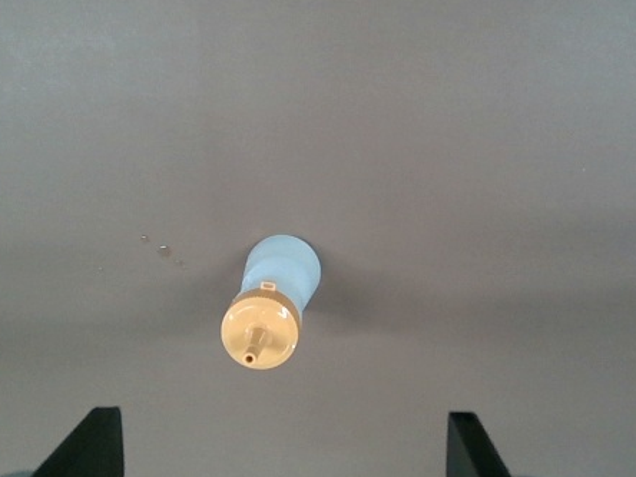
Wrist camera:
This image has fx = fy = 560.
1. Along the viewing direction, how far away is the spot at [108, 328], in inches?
21.8 in
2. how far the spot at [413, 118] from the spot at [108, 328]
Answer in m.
0.359 m
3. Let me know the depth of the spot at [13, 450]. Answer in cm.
58.8 cm
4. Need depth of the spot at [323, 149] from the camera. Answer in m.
0.505 m
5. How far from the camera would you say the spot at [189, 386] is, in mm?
563 mm
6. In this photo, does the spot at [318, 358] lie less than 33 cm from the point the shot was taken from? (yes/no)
No
